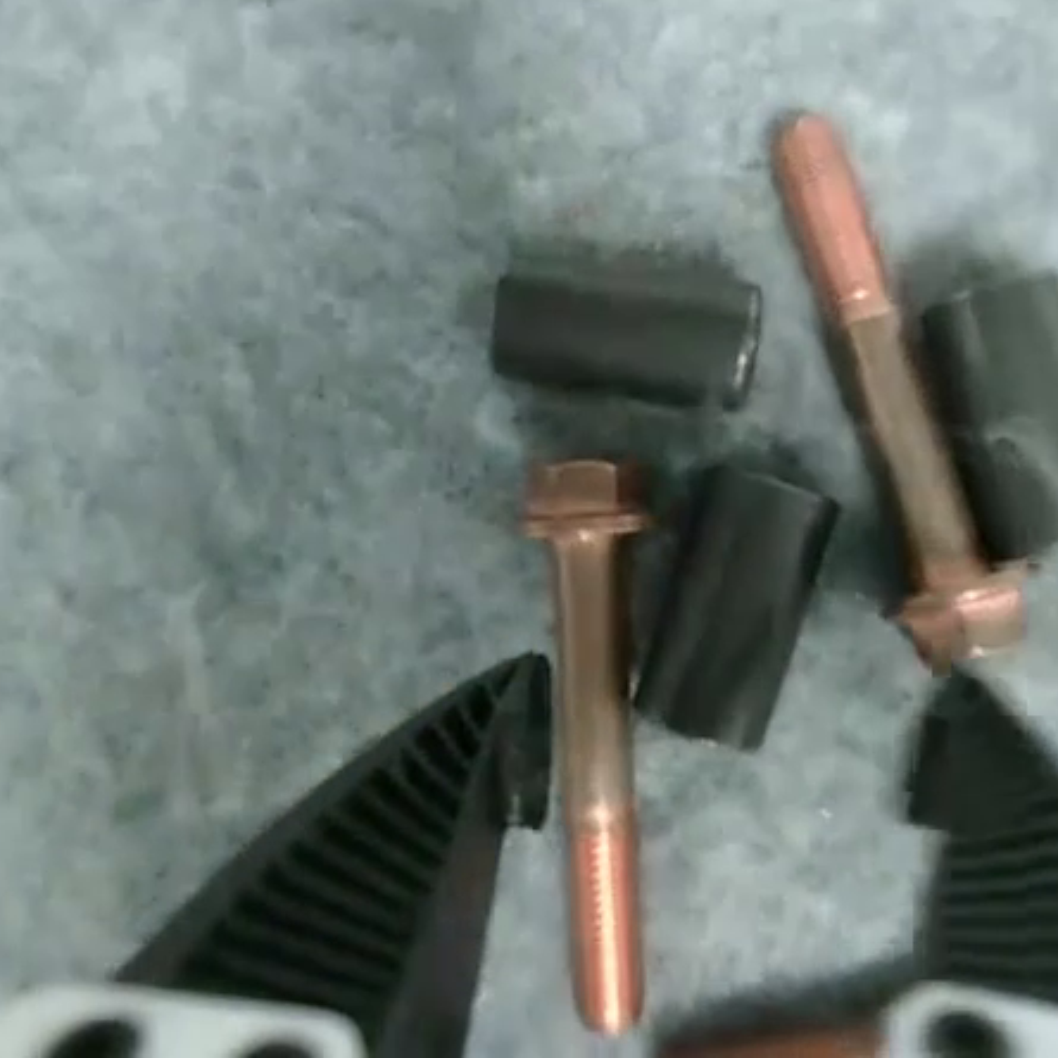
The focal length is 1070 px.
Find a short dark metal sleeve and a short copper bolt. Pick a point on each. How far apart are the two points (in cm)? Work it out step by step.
Short dark metal sleeve: at (1002, 345), depth: about 13.1 cm
Short copper bolt: at (966, 612), depth: about 12.7 cm
Gap across the image: about 3.3 cm
Depth gap = 13.1 - 12.7 = 0.4 cm
Total distance = sqrt(gap across the image^2 + depth gap^2) = sqrt(3.3^2 + 0.4^2) = 3.3 cm
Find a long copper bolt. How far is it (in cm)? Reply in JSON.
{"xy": [586, 509], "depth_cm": 13.7}
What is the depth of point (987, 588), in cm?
12.8
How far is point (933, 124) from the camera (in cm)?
14.8
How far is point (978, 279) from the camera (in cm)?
14.5
